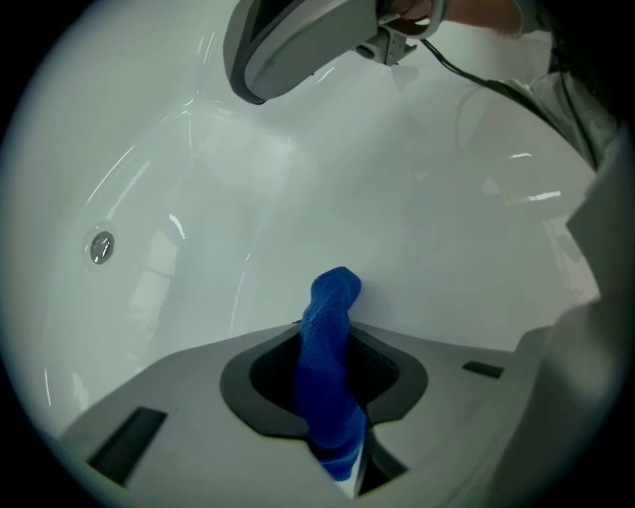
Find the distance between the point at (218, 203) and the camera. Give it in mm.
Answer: 258 millimetres
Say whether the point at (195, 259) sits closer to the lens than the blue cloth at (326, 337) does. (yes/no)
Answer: no
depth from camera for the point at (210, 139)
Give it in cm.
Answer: 28.9 centimetres
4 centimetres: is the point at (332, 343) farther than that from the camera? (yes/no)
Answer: yes
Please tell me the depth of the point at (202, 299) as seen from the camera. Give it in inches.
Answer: 8.4 inches
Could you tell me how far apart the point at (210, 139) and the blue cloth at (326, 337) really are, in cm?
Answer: 50.5 centimetres
